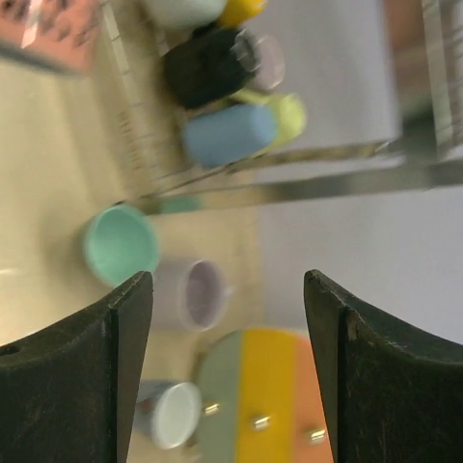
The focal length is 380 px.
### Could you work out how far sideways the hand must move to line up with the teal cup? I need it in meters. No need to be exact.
0.13 m left

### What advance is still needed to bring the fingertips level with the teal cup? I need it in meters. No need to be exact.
0.20 m

